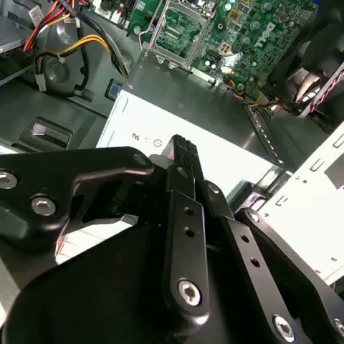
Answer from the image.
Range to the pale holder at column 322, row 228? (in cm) I'd estimate 47.6 cm.
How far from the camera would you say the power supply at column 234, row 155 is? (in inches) It's 8.6 in away.
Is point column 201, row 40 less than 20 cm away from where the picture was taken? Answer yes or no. No
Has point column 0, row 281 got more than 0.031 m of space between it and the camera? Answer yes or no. Yes
